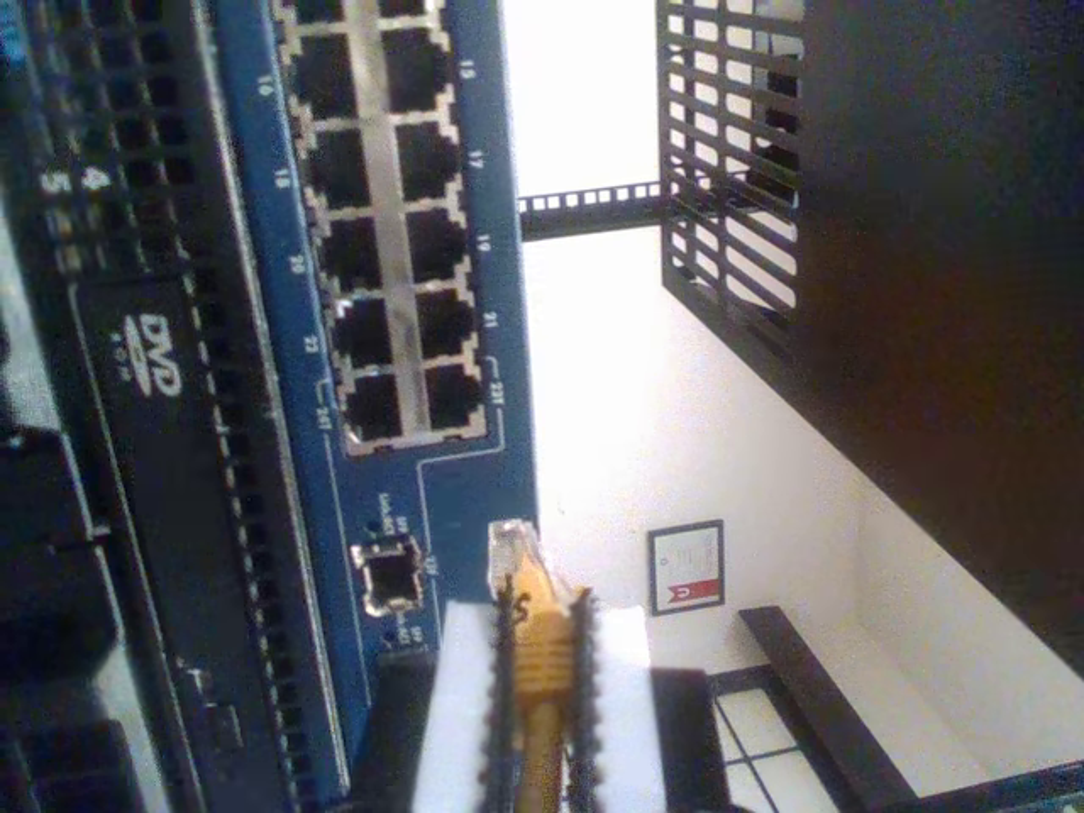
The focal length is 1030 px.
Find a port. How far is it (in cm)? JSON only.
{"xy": [390, 563], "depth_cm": 19.6}
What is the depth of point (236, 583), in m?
0.179
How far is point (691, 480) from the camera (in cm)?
326.7
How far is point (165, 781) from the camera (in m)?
0.192
